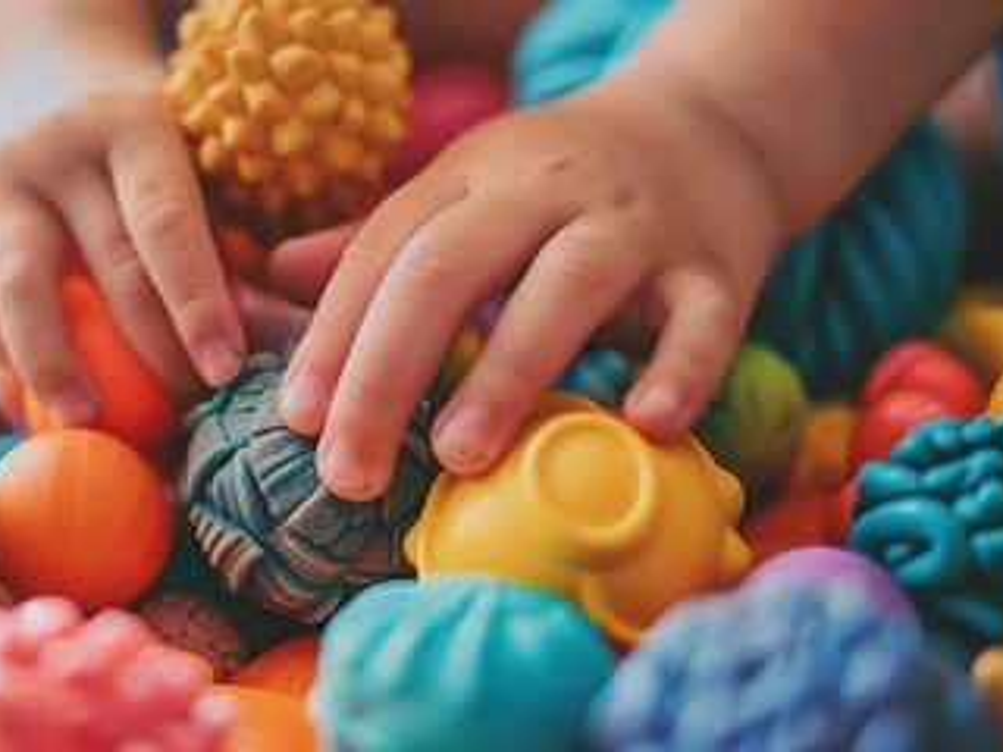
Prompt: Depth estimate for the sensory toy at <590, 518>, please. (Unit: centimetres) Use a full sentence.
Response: The sensory toy at <590, 518> appears at a camera distance of 48.9 centimetres.

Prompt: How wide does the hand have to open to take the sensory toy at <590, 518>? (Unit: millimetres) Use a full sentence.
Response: Edge to edge, the sensory toy at <590, 518> spans 52 millimetres.

